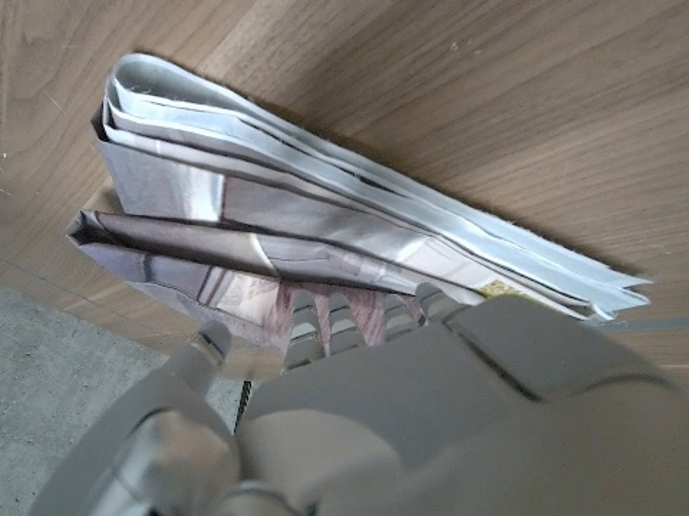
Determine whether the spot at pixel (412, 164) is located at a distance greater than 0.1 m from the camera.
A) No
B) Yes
B
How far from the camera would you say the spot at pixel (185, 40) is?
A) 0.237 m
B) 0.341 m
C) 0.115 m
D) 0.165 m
D
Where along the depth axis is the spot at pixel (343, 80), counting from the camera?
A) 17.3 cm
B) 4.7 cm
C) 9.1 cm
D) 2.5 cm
A
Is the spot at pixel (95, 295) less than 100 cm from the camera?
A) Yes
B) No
A
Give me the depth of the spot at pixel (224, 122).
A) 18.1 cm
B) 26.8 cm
A
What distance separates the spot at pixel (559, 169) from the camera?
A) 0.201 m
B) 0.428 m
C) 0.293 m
A
